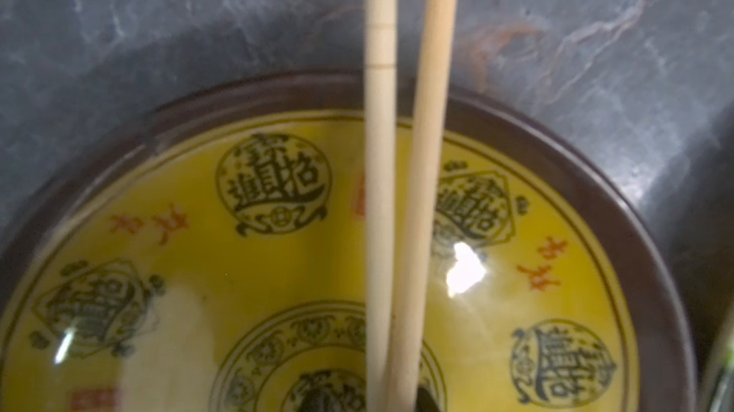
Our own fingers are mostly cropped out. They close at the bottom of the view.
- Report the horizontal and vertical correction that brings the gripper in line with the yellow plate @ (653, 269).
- 2.2 inches to the right, then 1.2 inches up
